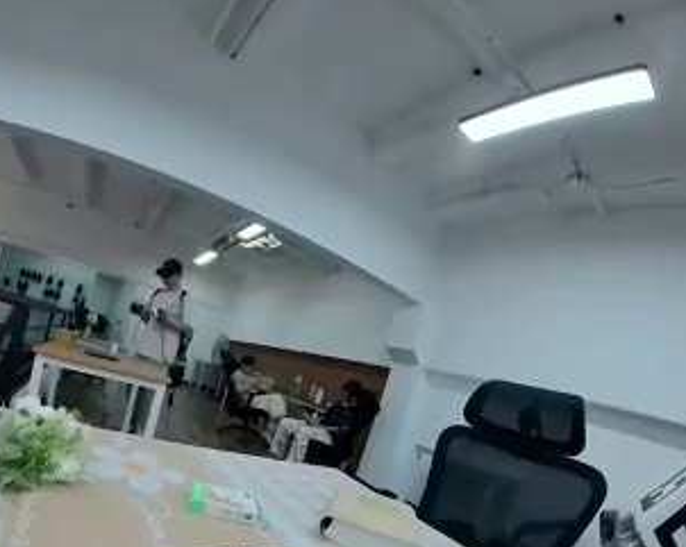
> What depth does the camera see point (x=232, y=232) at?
About 557.9 centimeters
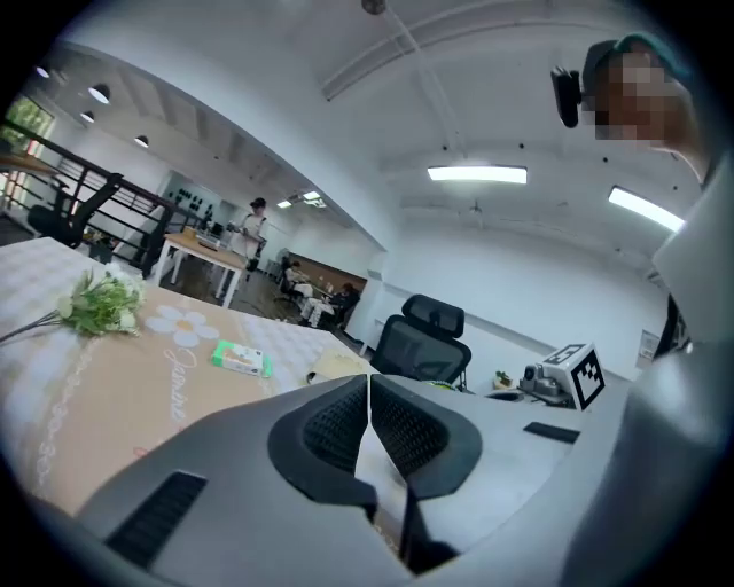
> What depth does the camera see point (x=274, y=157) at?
About 194.4 centimeters
